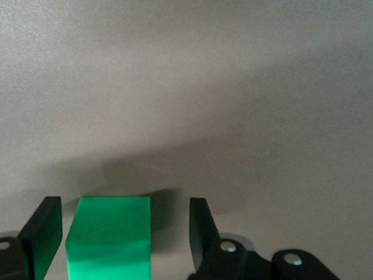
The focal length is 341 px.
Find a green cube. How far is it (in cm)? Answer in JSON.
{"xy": [109, 249], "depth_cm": 12.9}
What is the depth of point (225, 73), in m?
0.152
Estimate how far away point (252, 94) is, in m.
0.154
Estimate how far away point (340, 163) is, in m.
0.161
